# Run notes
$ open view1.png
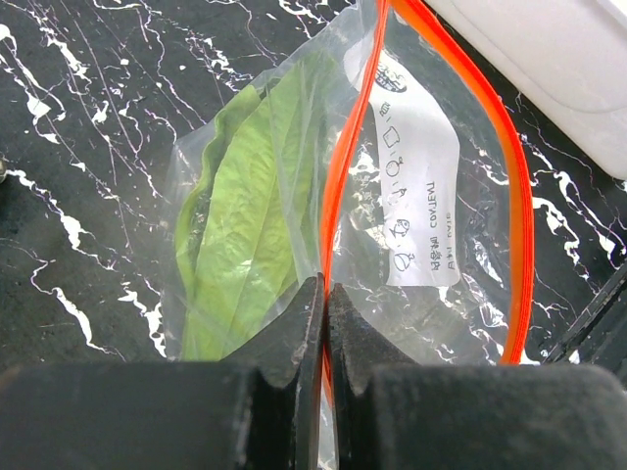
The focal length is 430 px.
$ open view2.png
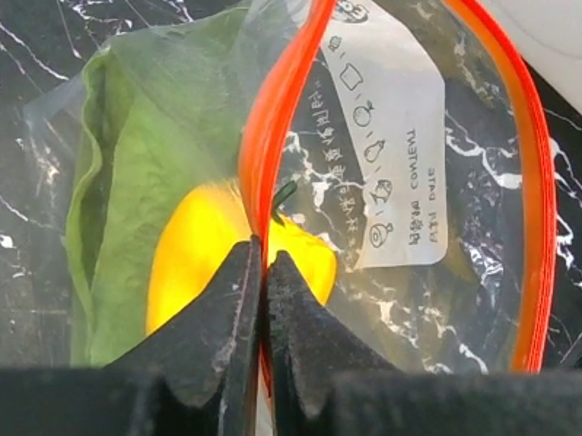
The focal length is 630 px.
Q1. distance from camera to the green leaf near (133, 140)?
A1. Somewhere near 14.2 inches.

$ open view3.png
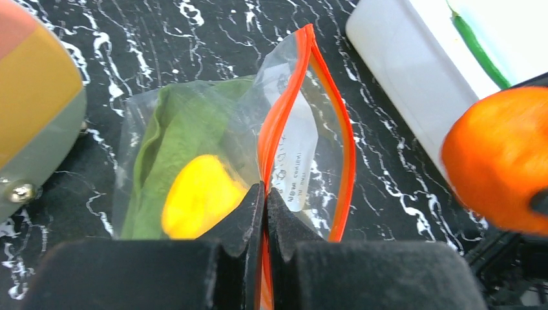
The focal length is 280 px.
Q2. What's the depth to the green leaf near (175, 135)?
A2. I'd estimate 13.5 inches.

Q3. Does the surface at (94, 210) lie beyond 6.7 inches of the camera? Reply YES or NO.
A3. YES.

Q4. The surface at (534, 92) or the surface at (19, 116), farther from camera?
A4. My answer is the surface at (19, 116).

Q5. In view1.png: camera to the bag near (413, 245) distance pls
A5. Its depth is about 14.7 inches.

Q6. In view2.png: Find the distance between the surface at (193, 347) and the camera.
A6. About 3.4 inches from the camera.

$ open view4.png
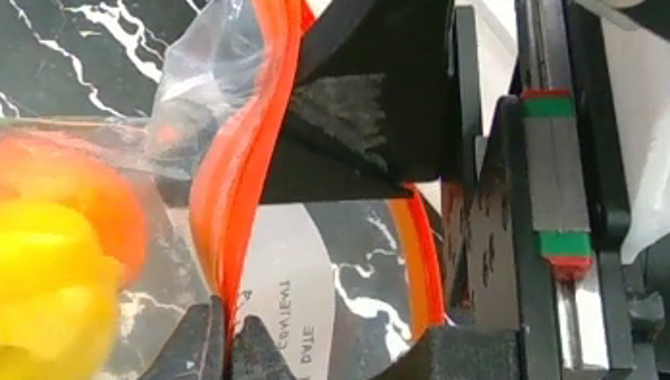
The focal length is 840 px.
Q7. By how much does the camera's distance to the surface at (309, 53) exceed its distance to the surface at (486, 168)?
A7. Around 1.3 inches deeper.

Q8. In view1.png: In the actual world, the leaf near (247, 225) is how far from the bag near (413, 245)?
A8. Straight line: 5.8 inches.

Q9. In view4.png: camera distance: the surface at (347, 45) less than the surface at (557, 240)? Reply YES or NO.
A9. NO.

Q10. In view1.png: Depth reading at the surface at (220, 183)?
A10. About 14.2 inches from the camera.

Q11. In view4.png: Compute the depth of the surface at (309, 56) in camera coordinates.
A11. I'd estimate 7.5 inches.

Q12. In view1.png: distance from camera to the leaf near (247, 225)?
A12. It's 14.0 inches away.

